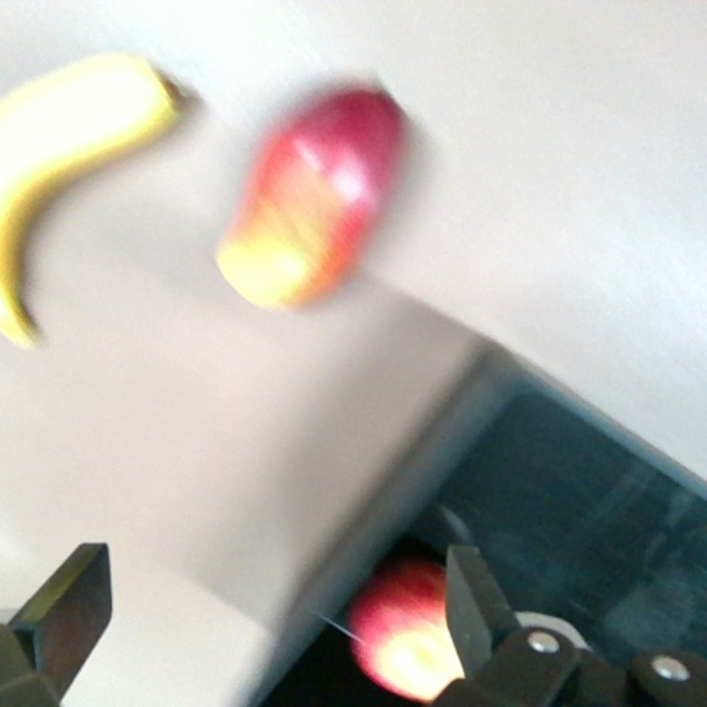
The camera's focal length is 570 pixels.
After rotating the picture half a turn, is the banana on the right or left of the apple?
right
After rotating the image 180 degrees, would the apple be shown lower than the banana?
no
Would a sideways shift to the camera's right take the gripper toward or away from the banana?
away from
